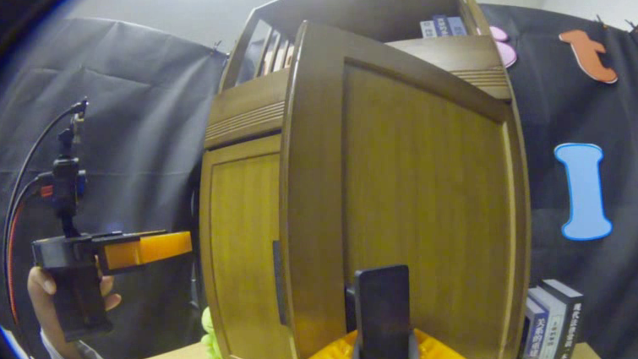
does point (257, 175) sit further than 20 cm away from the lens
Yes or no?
Yes.

